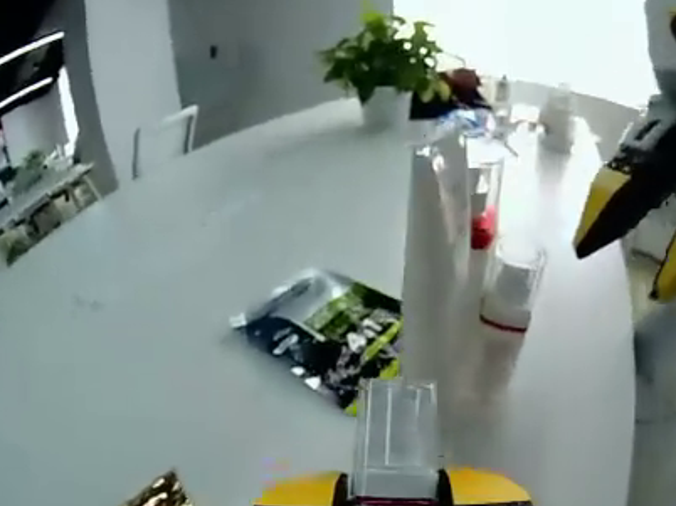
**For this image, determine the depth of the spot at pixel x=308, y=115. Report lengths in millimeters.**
1347

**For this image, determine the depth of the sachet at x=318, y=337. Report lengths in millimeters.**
291

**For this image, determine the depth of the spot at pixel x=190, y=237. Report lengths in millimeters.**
507

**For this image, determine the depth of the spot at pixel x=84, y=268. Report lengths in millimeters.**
501

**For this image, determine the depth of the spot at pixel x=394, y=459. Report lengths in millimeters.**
92

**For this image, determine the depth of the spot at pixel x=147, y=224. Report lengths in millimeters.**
595

